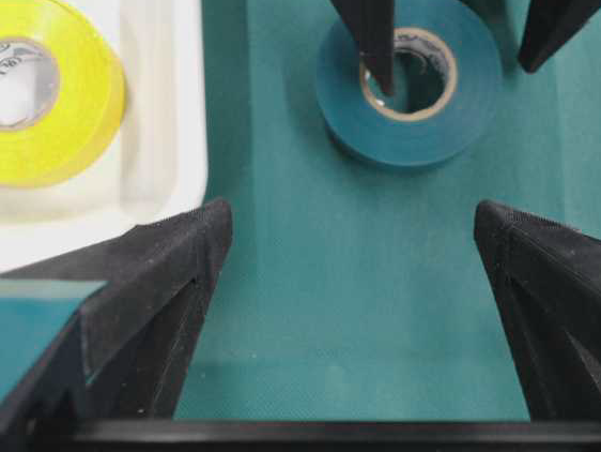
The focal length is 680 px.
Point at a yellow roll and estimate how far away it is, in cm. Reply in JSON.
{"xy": [44, 151], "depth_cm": 25.3}
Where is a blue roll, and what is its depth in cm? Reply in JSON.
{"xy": [441, 31], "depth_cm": 26.2}
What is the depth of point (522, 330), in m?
0.13
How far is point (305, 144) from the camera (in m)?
0.27
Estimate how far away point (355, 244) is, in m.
0.26
